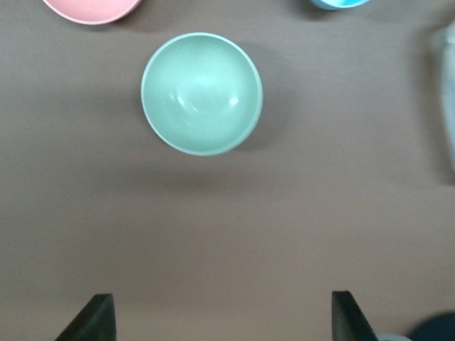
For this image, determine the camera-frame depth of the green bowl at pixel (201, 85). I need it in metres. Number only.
0.454
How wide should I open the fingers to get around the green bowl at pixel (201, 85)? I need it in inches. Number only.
5.5
